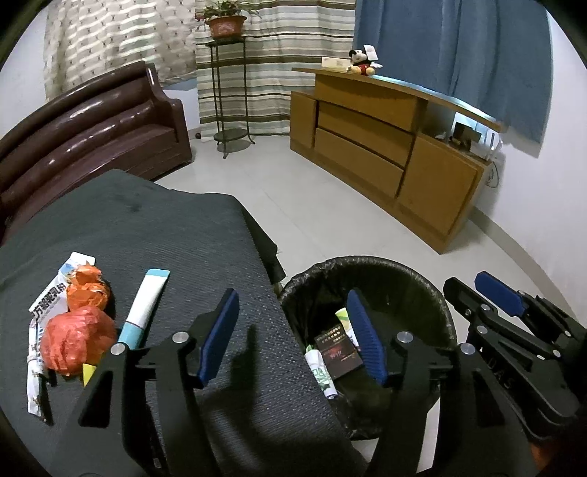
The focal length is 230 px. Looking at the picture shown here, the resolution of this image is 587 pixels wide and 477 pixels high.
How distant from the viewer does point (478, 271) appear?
0.846m

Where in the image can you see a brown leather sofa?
(92, 128)

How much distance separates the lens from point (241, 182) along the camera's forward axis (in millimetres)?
1338

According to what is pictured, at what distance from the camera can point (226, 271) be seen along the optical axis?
0.538ft

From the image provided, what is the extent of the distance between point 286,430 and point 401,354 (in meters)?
0.077

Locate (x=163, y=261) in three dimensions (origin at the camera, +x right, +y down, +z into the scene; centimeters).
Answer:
(-11.2, 2.1, 16.9)

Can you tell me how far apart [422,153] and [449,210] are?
0.866 feet

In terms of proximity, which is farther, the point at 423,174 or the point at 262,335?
the point at 423,174

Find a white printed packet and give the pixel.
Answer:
[44,305]

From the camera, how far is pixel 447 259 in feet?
2.977

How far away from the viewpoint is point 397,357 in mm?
66

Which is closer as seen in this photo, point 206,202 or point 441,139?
point 206,202

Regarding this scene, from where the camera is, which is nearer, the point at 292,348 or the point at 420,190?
the point at 292,348

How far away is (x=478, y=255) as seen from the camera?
920mm

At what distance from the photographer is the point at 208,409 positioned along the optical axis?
0.304 ft

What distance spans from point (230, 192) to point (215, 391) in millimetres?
1259

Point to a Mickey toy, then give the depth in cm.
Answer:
(361, 62), 94.9 cm

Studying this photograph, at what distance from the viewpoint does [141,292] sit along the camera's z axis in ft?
0.455

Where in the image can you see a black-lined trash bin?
(434, 292)

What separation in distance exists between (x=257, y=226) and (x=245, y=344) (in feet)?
0.575

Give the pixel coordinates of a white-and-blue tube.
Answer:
(141, 312)

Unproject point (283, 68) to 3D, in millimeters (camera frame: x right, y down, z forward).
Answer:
(-90, -1357, 1452)

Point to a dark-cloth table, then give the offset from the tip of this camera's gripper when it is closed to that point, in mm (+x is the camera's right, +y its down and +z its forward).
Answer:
(147,228), offset (-153, -44, 69)
